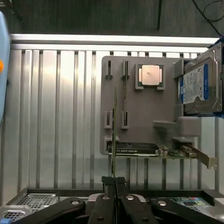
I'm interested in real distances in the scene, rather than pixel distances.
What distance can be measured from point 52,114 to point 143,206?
34.2cm

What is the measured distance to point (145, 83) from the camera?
0.394 m

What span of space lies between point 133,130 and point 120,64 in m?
0.148

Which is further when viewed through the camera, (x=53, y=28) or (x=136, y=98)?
(x=53, y=28)

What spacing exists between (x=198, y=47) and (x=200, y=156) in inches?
10.27

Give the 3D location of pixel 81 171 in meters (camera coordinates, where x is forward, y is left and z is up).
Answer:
(0.399, 0.068, -0.130)

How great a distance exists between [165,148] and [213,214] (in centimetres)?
13.9

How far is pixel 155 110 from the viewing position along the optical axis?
1.333 ft

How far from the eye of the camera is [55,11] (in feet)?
4.145

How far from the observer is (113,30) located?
128.2cm

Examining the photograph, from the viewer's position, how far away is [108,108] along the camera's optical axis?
1.313ft

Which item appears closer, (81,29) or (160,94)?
(160,94)

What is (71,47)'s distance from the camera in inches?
16.21

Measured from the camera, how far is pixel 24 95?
40.0 centimetres

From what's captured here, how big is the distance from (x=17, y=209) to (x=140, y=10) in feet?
4.591

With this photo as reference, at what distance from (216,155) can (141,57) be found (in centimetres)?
27.7

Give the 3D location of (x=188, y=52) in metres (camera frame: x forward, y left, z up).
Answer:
(0.427, -0.175, 0.136)

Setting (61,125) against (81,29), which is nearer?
(61,125)

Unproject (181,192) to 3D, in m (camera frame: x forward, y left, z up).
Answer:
(0.391, -0.147, -0.172)

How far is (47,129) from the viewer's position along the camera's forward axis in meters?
0.399

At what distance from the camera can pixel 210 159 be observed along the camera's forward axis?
0.289 meters
